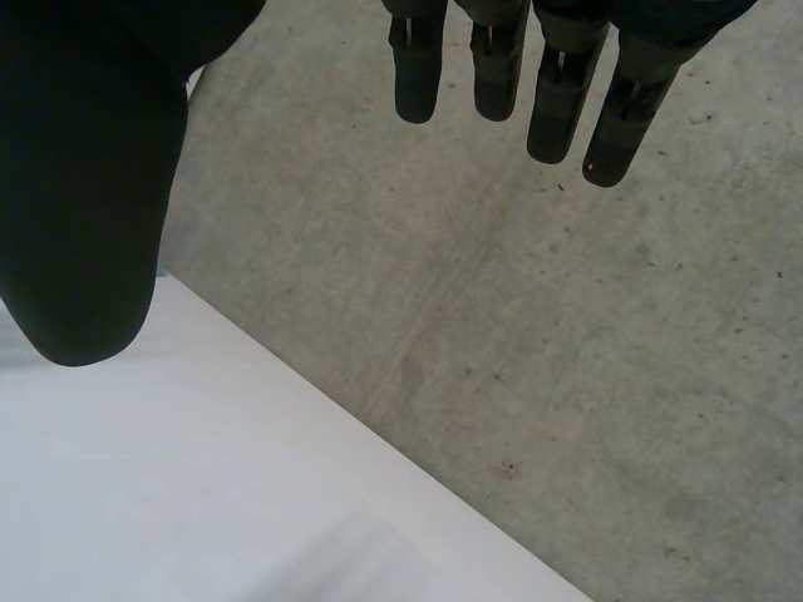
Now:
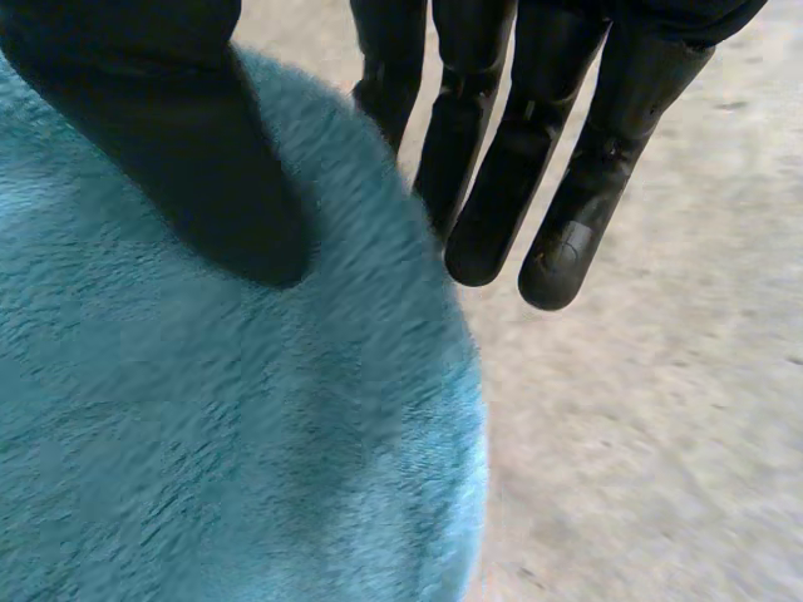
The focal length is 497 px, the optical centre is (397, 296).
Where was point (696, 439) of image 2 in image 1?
[775, 389]
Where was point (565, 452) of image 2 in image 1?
[667, 433]
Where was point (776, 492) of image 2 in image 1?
out of view
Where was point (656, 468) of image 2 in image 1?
[751, 423]
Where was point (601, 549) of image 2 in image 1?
[729, 509]
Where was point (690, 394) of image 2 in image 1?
[756, 353]
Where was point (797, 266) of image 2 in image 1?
out of view
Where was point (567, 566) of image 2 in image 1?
[705, 533]
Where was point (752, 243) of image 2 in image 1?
[760, 219]
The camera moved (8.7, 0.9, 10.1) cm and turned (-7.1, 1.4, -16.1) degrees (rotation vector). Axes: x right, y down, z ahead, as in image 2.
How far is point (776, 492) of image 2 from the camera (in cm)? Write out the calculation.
Same point in image 1: out of view, so can't triangulate
Estimated depth: about 45.3 cm
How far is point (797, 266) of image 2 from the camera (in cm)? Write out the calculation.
Same point in image 1: out of view, so can't triangulate
Estimated depth: about 45.2 cm
